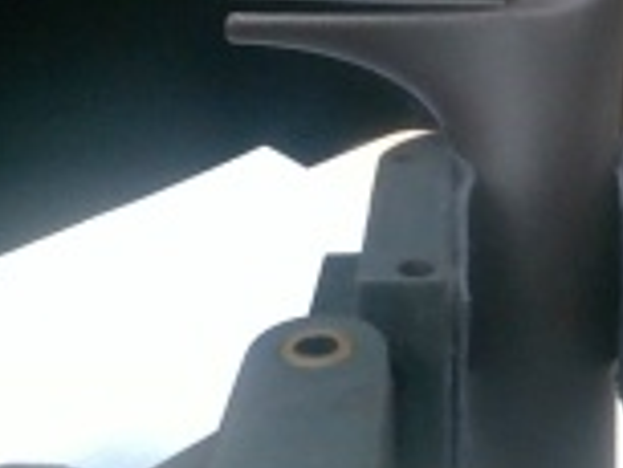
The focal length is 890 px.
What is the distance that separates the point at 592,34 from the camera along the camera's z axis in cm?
7.7

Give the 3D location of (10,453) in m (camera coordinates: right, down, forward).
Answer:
(-0.101, 0.075, 0.332)

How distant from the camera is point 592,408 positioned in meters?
0.094

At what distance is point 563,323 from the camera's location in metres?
0.092

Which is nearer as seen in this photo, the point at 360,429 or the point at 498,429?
the point at 360,429

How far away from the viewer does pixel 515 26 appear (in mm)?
77

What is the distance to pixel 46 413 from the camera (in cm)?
34.7

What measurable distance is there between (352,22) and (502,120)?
0.017 meters

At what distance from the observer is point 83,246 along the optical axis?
1.502 feet

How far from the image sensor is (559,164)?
0.084m

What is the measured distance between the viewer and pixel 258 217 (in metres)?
0.444

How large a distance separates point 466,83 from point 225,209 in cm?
38.1

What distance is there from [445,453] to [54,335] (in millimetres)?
333

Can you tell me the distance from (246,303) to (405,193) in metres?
0.298

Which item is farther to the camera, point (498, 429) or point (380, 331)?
point (498, 429)

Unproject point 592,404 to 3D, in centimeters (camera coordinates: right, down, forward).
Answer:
(3.0, 1.8, 9.4)

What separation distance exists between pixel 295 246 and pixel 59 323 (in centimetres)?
10.4

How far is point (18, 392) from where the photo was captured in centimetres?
36.2

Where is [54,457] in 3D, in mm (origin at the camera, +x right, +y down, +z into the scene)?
(-85, 75, 325)

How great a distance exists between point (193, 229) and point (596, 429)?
1.195 ft
